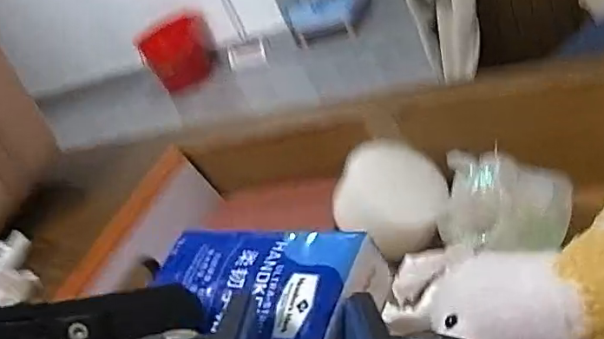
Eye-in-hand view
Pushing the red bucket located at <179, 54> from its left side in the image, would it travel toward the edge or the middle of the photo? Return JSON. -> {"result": "the middle"}
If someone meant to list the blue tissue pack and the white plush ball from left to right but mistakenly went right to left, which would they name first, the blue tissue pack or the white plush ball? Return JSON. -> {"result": "the white plush ball"}
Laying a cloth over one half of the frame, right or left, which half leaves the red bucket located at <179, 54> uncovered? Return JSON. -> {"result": "right"}
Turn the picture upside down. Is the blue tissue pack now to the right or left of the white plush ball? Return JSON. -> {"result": "right"}
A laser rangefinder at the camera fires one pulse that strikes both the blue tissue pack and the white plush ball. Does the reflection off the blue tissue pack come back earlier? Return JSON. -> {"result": "yes"}
